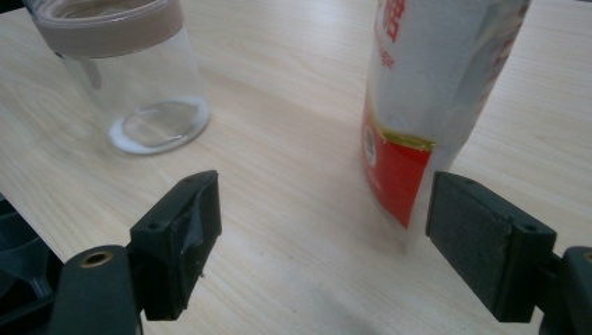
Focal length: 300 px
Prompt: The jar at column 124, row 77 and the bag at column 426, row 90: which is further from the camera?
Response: jar

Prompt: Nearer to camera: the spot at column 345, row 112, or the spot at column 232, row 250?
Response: spot at column 232, row 250

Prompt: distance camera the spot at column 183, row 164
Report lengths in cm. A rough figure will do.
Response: 21

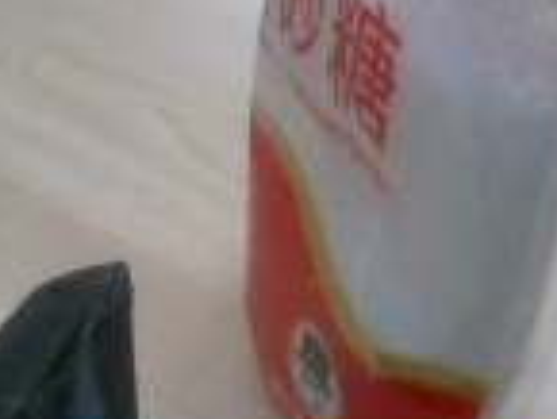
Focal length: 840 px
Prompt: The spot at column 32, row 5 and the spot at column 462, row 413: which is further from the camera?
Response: spot at column 32, row 5

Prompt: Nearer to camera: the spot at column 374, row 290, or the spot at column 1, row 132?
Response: spot at column 374, row 290

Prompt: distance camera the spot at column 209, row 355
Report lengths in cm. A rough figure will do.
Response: 23

